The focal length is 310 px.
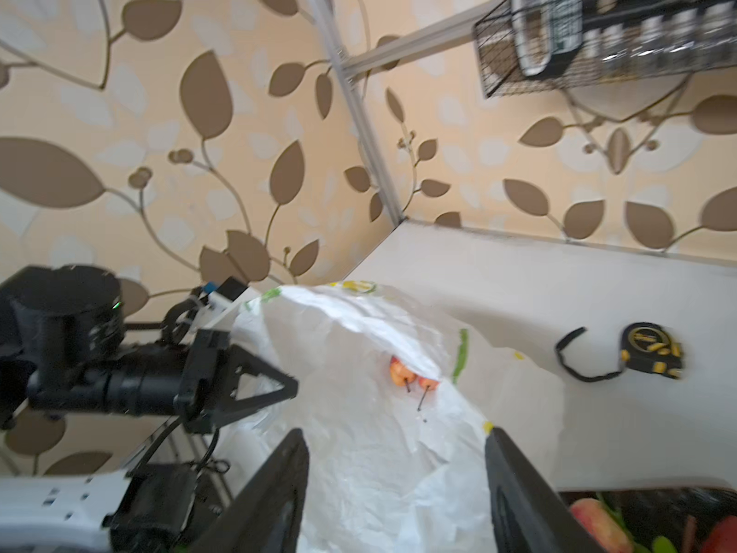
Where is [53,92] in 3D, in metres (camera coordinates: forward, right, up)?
(0.511, -0.475, 0.262)

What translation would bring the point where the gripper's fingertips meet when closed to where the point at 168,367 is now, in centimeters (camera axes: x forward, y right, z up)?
(20.0, -18.4, -2.7)

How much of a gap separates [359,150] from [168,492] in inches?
31.36

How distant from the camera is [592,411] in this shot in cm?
38.3

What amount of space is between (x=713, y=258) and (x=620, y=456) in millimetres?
382

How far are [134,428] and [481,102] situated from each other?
0.941 meters

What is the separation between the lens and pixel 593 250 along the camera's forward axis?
0.571 meters

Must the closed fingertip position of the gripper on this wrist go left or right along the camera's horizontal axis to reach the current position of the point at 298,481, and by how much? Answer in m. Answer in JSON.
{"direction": "left", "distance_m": 0.027}

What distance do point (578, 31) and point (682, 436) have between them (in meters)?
0.448

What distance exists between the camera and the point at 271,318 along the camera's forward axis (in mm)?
341

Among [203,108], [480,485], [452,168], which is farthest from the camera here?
[452,168]

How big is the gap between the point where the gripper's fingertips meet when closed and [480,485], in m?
0.146

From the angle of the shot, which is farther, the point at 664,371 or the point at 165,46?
the point at 165,46

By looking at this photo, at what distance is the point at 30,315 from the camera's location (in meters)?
0.244

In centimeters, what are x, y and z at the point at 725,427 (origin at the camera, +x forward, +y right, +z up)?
(31.5, 40.1, -15.9)

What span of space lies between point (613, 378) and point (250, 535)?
49.7 cm

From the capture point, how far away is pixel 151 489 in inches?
16.20

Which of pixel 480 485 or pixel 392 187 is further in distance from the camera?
pixel 392 187

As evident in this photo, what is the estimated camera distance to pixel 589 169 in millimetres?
532

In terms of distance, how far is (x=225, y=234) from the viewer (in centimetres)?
71.5

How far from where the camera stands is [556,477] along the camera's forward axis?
0.352 metres

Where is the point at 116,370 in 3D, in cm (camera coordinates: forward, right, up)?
(28.8, -21.4, -7.5)

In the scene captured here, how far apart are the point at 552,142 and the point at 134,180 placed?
30.34 inches

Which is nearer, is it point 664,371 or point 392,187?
point 664,371

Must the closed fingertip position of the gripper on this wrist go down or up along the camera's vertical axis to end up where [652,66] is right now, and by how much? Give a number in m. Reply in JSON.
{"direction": "up", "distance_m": 0.254}

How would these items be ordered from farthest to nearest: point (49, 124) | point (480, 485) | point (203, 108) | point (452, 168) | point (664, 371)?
point (452, 168) > point (203, 108) > point (49, 124) > point (664, 371) > point (480, 485)

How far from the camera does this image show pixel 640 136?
0.451 metres
